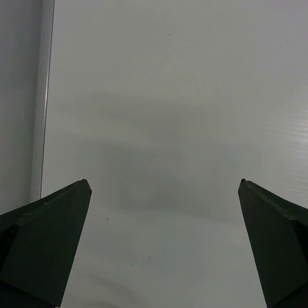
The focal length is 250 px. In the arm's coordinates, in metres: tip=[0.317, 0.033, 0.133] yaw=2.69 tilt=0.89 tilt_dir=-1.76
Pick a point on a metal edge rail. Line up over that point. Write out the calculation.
Metal edge rail: pixel (39, 96)
Where the gripper would land: (203, 168)
Error right in the picture ≈ -0.237 m
Error up in the picture ≈ 0.096 m
Picture right, in the arm's axes = (cos(yaw), sin(yaw)) = (cos(2.69), sin(2.69)) = (-0.900, 0.436)
Picture up, in the arm's axes = (-sin(yaw), cos(yaw)) = (-0.436, -0.900)
Move = error right × picture right + error up × picture up = -0.237 × (-0.900, 0.436) + 0.096 × (-0.436, -0.900) = (0.171, -0.190) m
Target = tip + move = (0.317, 0.033) + (0.171, -0.190) = (0.488, -0.157) m
Length of the move = √(0.171² + (-0.190)²) = 0.256 m
Lined up before the move (within 0.02 m)? 0.256 ≥ 0.02, so no
